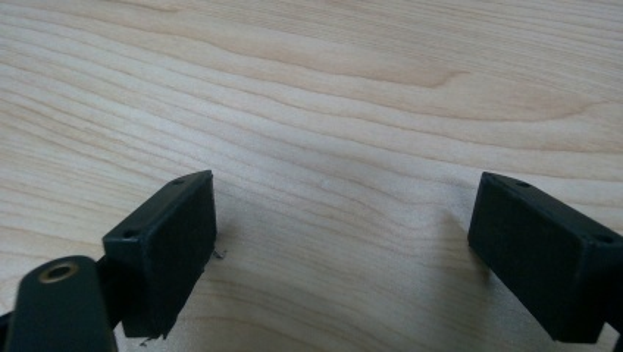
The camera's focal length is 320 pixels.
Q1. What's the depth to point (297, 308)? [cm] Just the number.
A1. 9.2

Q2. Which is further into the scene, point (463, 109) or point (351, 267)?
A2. point (463, 109)

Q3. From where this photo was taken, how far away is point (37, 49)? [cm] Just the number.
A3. 14.4

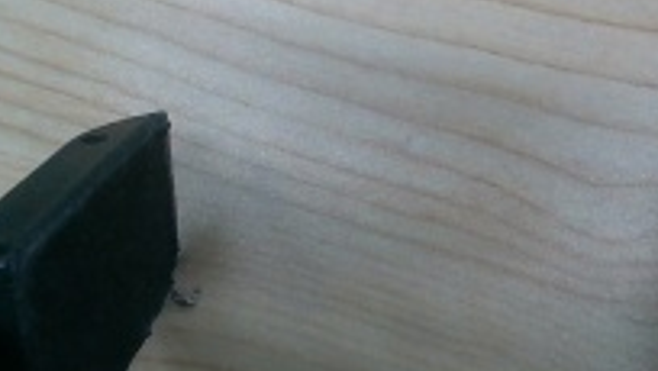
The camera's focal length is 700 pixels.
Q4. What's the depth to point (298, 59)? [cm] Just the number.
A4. 11.8

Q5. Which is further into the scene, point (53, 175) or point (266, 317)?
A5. point (266, 317)

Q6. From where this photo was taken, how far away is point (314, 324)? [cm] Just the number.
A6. 10.1

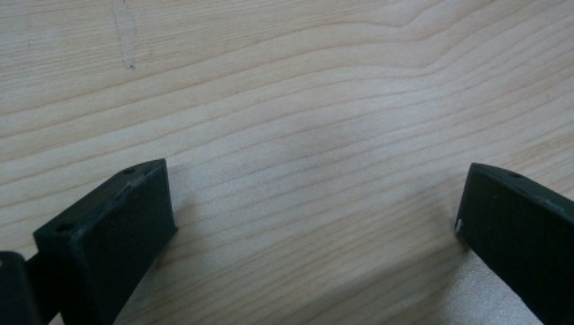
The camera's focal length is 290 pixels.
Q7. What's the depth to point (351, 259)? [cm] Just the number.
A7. 9.5

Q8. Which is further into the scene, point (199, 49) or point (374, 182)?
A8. point (199, 49)

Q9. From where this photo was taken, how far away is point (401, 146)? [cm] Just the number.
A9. 11.2

